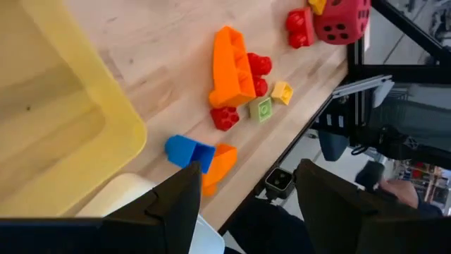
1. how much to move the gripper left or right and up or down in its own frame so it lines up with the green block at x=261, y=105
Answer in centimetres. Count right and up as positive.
[4.3, -3.4]
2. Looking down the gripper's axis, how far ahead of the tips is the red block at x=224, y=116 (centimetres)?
20.4
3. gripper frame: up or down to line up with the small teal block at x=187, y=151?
down
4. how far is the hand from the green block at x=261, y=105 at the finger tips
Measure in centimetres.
26.8
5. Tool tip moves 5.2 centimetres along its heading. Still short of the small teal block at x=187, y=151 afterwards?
yep
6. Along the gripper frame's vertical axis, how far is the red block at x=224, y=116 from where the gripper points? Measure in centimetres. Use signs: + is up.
-3.5
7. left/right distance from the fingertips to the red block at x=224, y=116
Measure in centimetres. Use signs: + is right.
-1.5
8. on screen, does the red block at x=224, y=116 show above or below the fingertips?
above
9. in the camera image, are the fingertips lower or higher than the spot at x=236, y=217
higher
